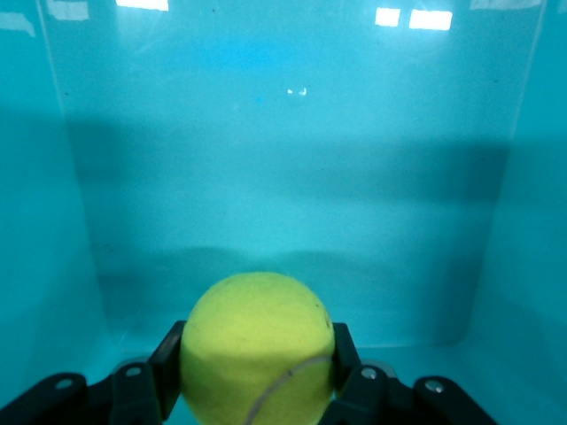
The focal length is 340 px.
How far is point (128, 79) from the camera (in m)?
0.157
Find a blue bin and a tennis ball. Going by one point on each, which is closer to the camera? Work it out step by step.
Blue bin: pixel (367, 150), depth ≈ 17.3 cm
Tennis ball: pixel (259, 336), depth ≈ 12.0 cm
Compare the depths: 12.0 < 17.3
Closer to the camera: tennis ball
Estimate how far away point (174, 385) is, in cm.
12.9
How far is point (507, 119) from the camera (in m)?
0.169
